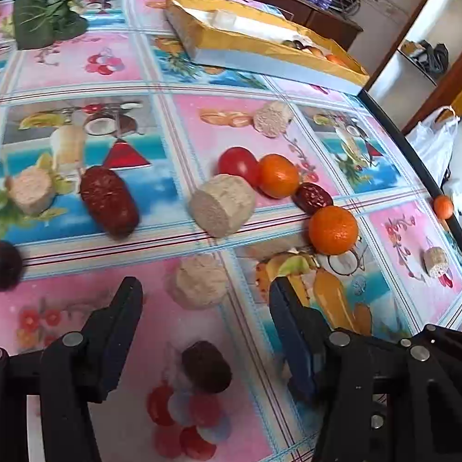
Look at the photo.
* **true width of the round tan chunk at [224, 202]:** 0.04 m.
